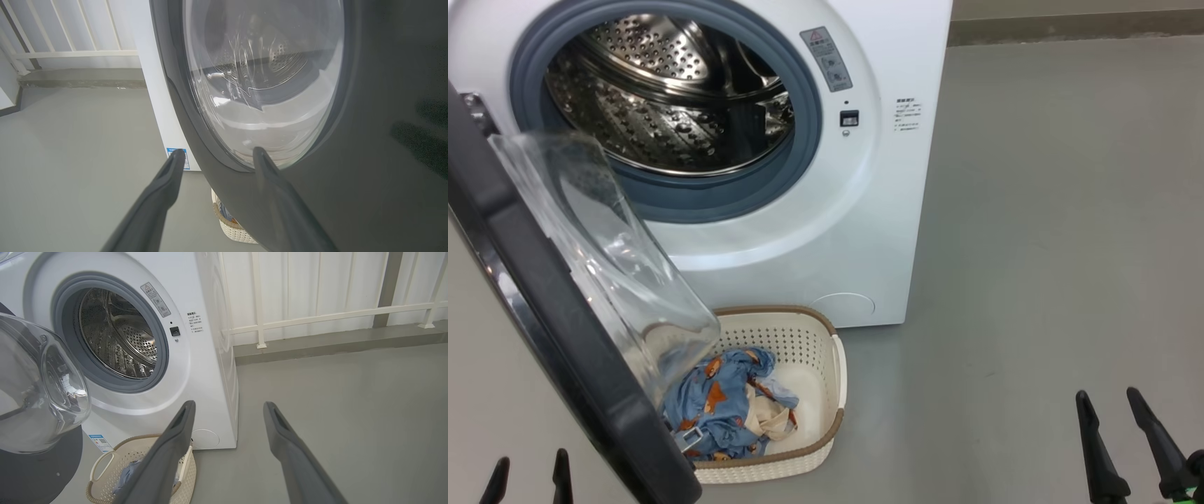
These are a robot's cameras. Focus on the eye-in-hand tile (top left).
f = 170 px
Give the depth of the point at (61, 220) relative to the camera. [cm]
48.8 cm
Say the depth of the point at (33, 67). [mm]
1298 mm
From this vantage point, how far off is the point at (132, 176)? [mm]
618 mm
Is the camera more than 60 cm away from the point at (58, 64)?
Yes
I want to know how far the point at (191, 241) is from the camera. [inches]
18.0 in
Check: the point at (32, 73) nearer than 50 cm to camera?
No
